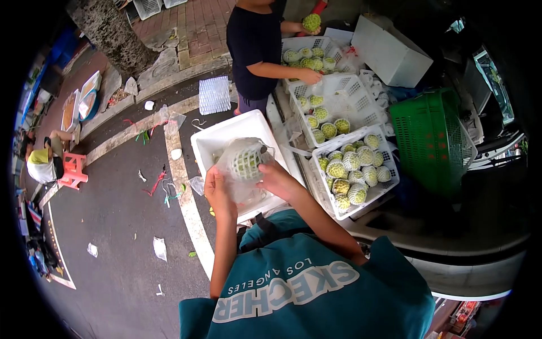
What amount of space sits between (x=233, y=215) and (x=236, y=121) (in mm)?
590

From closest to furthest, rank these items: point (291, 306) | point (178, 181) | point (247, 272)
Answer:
point (291, 306) → point (247, 272) → point (178, 181)

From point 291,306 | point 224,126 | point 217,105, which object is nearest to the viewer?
point 291,306

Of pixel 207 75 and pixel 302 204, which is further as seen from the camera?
pixel 207 75

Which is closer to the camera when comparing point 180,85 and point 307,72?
point 307,72

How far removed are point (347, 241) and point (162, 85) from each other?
1778mm

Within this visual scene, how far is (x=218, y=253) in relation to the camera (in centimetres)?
31.5

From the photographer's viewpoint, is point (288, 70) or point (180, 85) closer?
point (288, 70)

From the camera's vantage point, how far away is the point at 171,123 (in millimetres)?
1312

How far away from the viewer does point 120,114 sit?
1.230 m

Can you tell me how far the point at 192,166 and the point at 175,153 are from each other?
183 mm

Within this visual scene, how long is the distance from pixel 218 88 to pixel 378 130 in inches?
53.47

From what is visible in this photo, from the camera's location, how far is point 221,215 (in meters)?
0.325

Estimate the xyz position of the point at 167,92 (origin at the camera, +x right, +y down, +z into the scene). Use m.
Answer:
(-1.046, -0.711, 1.320)

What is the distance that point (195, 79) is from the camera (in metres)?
1.352

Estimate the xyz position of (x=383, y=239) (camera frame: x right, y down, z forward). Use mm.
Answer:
(178, 121, 229)

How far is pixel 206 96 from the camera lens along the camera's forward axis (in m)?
1.398

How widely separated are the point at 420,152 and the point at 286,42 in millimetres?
1002

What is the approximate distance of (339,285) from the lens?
189 millimetres

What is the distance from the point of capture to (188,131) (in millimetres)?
1333

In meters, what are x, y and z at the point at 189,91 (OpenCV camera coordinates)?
(-0.813, -0.709, 1.369)

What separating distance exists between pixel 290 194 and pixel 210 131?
59.8 centimetres

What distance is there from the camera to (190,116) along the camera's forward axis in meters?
1.359
